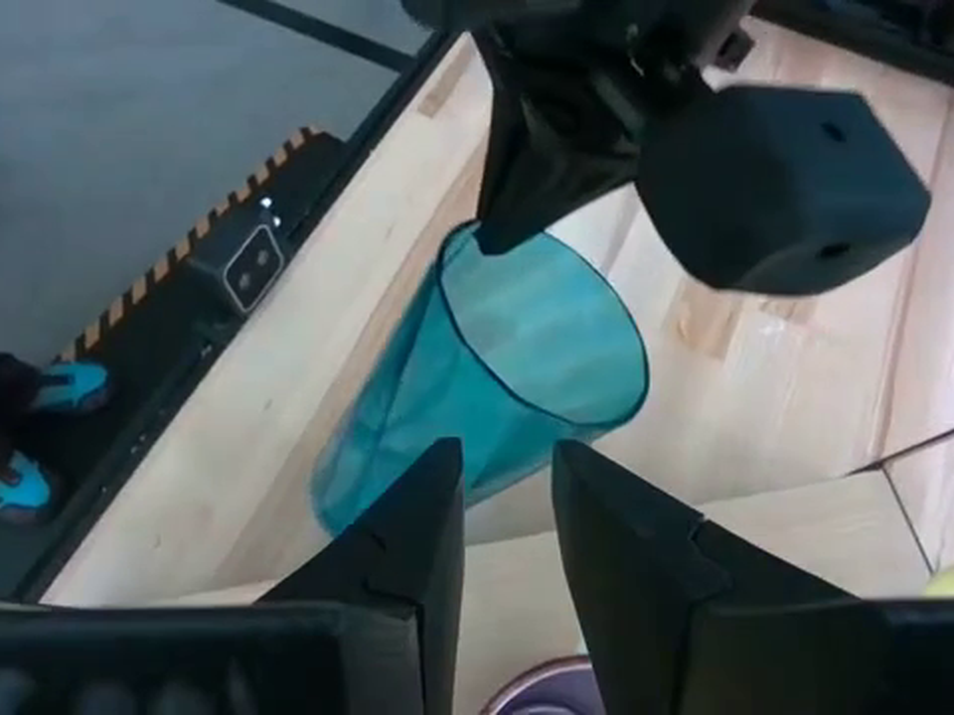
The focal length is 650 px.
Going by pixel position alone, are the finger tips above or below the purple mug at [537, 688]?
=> Above.
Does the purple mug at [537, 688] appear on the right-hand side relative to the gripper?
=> Yes.
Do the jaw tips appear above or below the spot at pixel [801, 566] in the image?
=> Above.
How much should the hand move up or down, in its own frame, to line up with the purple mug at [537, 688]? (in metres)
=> 0.166 down
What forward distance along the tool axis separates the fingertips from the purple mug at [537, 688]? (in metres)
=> 0.106
